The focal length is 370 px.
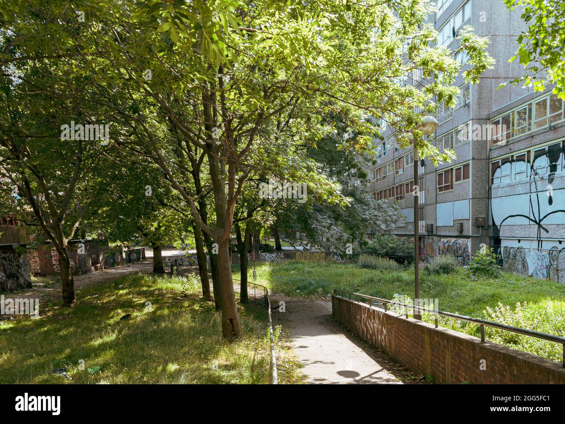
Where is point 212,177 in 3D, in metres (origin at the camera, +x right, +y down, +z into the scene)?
(-2.00, -0.98, 10.60)

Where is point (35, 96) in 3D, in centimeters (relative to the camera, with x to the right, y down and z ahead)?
(-617, -289, 929)

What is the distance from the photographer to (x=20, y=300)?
16.4 meters

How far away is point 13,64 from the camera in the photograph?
31.6ft

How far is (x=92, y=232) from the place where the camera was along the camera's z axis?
17881 millimetres

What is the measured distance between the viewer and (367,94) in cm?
954

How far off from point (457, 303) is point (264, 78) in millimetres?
10489

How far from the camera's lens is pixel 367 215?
57.2ft

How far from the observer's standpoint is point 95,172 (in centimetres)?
1349

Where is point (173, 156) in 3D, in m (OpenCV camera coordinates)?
(-4.08, -2.06, 13.92)

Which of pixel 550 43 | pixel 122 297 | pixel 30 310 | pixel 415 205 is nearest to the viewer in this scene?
pixel 550 43

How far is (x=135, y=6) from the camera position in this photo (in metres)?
5.43

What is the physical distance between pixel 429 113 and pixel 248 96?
5595 millimetres

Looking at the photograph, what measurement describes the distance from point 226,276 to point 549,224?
1837 cm

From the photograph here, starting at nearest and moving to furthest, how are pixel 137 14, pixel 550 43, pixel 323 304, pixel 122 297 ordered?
pixel 137 14
pixel 550 43
pixel 122 297
pixel 323 304

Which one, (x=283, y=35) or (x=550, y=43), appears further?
(x=550, y=43)

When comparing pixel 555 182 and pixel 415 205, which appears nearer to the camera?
pixel 415 205

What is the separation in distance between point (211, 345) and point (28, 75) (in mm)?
7987

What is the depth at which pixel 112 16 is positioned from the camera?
585 centimetres

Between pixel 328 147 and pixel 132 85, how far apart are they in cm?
927

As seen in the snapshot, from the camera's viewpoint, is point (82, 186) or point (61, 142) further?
point (82, 186)

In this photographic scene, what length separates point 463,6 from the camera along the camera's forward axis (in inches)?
1055

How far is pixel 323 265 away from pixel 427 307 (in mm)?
24327
